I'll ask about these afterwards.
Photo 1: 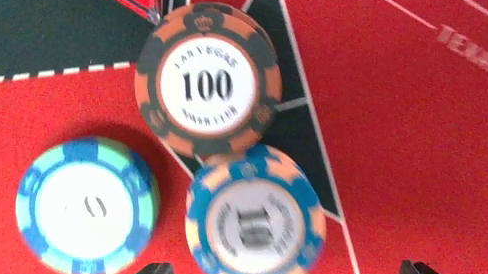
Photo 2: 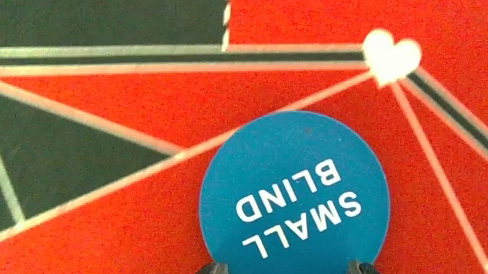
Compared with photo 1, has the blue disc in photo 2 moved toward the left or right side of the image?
right
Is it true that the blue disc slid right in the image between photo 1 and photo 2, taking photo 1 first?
yes
